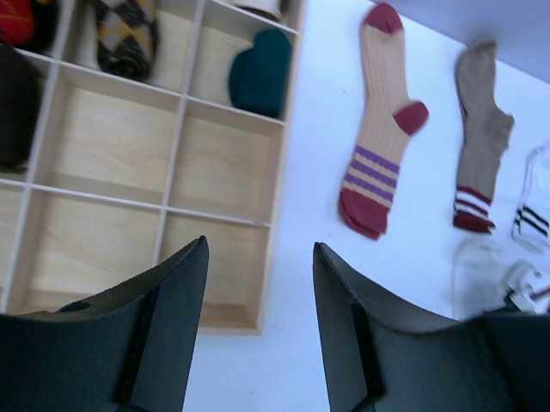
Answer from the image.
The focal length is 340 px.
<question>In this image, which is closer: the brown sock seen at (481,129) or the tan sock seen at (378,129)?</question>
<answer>tan sock</answer>
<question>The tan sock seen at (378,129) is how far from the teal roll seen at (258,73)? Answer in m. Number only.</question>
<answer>0.192</answer>
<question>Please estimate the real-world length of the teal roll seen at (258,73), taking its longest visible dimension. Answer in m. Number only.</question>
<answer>0.092</answer>
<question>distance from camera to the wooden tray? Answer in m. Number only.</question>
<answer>0.341</answer>
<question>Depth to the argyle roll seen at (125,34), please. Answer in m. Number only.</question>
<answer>0.290</answer>
